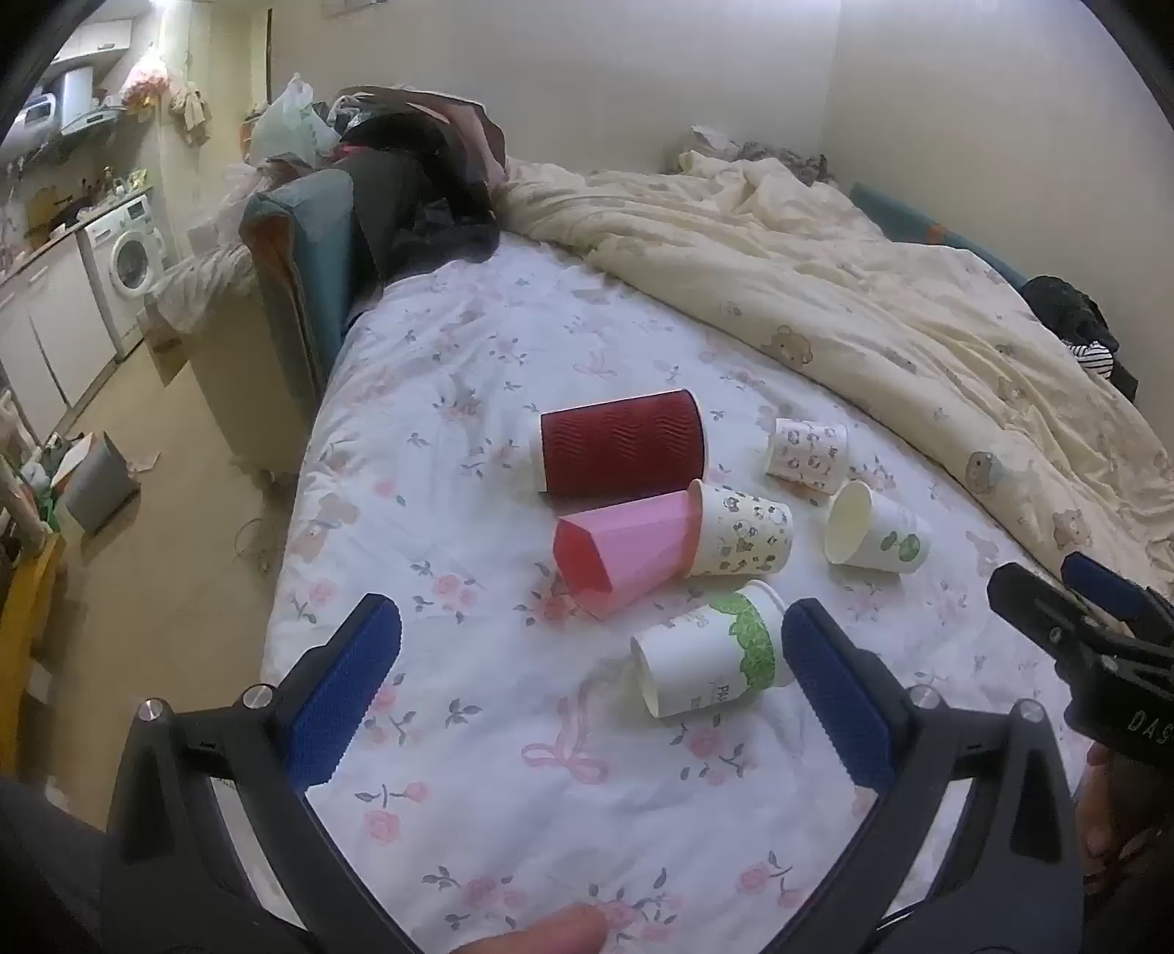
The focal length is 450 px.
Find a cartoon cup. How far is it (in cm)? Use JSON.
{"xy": [874, 531], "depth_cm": 29.4}
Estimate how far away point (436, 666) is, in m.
0.246
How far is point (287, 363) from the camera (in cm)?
43.9
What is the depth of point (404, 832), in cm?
16.3
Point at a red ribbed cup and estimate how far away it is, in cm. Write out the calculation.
Pixel: (637, 445)
Endpoints: (534, 464), (705, 437)
Apparent size = √((705 − 534)² + (464 − 437)²) = 173 px
True size ≈ 12.6 cm
Depth = focal length × true size ÷ apparent size = 450 × 12.6 ÷ 173 = 32.8 cm
